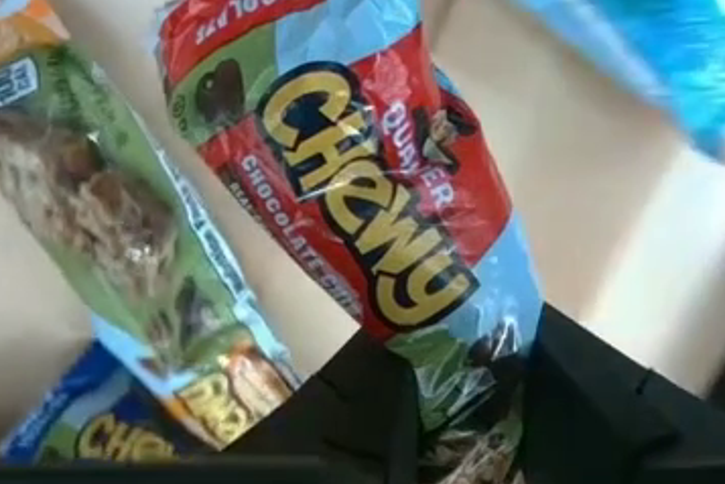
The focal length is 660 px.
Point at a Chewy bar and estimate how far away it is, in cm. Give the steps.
Position in the image: (94, 186)
Opposite edges: (52, 259), (180, 175)
Span in the image = sqrt((180 - 52)^2 + (259 - 175)^2) = 153 px
Physical span ≈ 3.0 cm
Distance = focal length * physical span / span in the image = 660 * 3.0 / 153 = 12.9 cm
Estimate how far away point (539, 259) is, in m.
0.182
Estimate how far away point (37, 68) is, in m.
0.126
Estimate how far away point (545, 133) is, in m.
0.171
